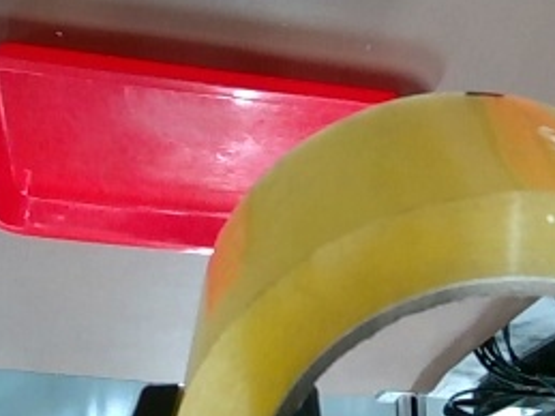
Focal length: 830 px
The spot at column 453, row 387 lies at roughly 1241 mm from the camera.
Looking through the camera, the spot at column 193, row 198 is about 717 mm away.
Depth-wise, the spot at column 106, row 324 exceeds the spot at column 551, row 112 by 907 mm.
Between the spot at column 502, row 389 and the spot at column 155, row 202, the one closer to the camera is the spot at column 155, row 202.
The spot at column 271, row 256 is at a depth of 135 mm.
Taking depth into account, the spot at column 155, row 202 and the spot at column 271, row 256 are 599 mm apart.
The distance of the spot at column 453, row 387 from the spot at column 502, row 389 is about 108 mm.
